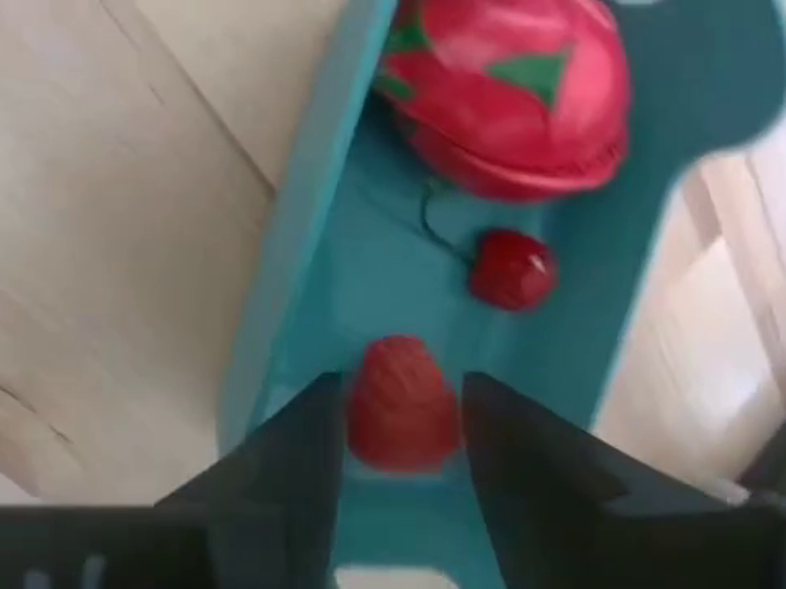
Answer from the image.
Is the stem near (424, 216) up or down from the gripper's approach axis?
It's up.
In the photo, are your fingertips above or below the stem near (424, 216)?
The fingertips appear below the stem near (424, 216) in the photo.
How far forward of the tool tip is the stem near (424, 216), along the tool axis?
2.0 inches in the pointing direction.
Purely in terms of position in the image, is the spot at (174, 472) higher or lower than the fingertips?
The spot at (174, 472) is lower in the image.
